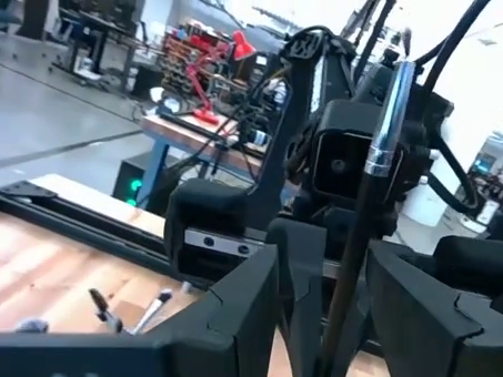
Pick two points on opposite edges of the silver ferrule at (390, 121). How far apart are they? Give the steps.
Physical size ≈ 3.2 cm
Endpoints: (375, 176), (407, 60)
Size in pixels = √((407 - 375)² + (176 - 60)²) = 120 px
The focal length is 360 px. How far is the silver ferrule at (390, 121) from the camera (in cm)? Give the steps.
Distance from the camera = focal length × physical size / size in pixels = 360 × 3.2 / 120 = 9.6 cm
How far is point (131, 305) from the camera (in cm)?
47.6
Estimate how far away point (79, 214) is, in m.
0.593
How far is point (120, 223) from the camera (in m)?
0.615
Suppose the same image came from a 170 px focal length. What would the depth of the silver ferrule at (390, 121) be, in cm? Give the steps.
Distance from the camera = focal length × physical size / size in pixels = 170 × 3.2 / 120 = 4.5 cm
